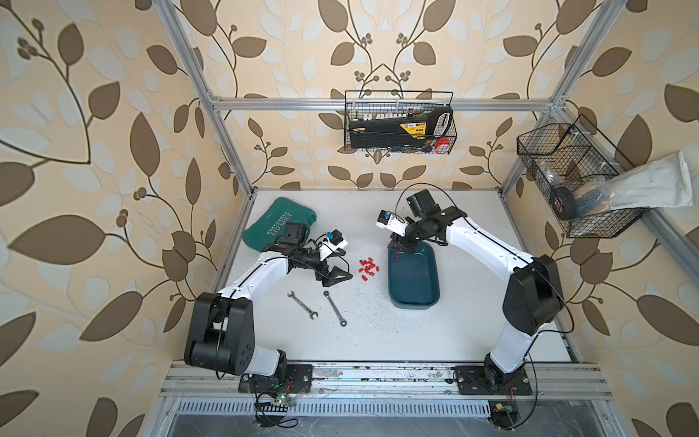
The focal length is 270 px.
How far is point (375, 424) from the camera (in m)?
0.694
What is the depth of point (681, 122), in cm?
57.6
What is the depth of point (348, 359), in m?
0.795
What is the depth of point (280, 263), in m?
0.599
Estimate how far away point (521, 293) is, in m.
0.465
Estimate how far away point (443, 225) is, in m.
0.620
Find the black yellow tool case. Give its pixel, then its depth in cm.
(415, 130), 84.8 cm
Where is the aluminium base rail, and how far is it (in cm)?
(330, 383), 75.6 cm
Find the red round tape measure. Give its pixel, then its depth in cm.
(442, 145), 87.8 cm
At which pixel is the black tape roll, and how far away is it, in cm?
(563, 202), 67.9 cm
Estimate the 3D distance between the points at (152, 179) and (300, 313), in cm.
57.3
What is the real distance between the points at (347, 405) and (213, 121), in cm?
101.8
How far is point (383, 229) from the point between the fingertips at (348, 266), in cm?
15.7
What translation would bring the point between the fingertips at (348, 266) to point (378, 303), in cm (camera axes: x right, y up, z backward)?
9.6, -13.8, -7.5
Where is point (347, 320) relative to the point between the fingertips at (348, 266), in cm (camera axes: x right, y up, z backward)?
-0.8, -18.4, -4.5
